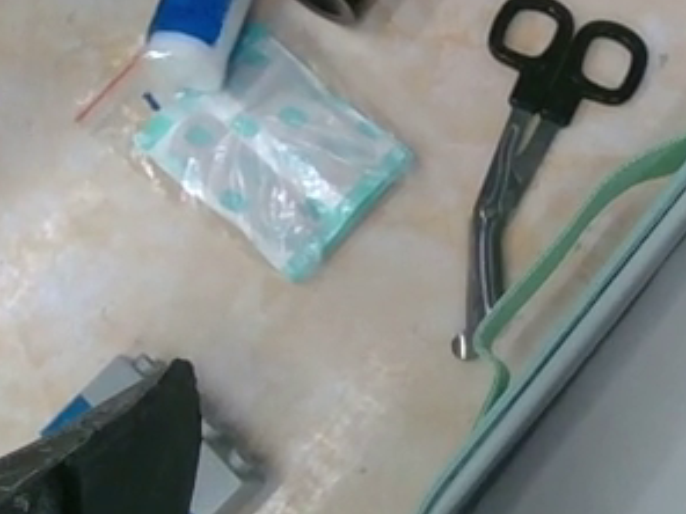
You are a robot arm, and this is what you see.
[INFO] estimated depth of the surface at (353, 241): 388 mm
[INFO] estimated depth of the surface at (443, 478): 284 mm
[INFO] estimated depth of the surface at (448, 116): 392 mm
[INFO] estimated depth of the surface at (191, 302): 393 mm
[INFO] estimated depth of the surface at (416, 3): 405 mm
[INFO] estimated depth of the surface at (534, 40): 393 mm
